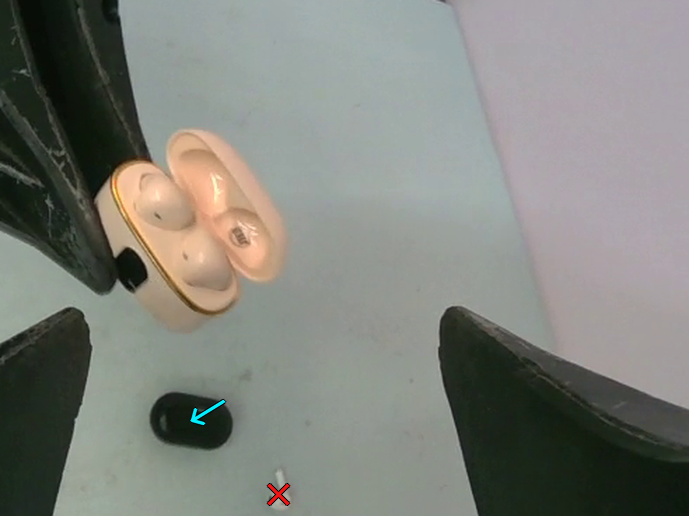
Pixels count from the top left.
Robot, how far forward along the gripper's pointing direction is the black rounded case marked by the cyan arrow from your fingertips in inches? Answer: 4.2 in.
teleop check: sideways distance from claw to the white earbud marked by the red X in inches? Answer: Right: 0.5 in.
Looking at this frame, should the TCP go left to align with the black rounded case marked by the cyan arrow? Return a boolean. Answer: True
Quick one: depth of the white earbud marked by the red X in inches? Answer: 19.3 in.
